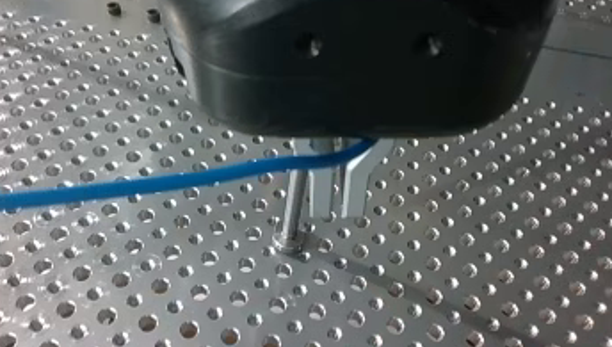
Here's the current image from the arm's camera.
Q: The thin post at <294, 207> from the spot at <56, 146>, distance? Tell me briefly.
A: My estimate is 155 millimetres.
Q: Next: the thin post at <294, 207> or the spot at <88, 169>, which is closer to the camera? Tell me briefly.
A: The thin post at <294, 207> is in front.
Q: Tell me the distance from the viewpoint to the spot at <598, 257>. Tell me briefly.
A: Looks like 315 millimetres.
Q: Quick one: depth of the spot at <422, 319>? Tell me briefly.
A: About 278 millimetres.
Q: Is the spot at <128, 285> nearer the camera than the spot at <536, 228> is? Answer yes or no.
A: yes
Q: how far the spot at <536, 228> from the spot at <72, 77>
Tell me briefly.
A: The distance is about 312 millimetres.
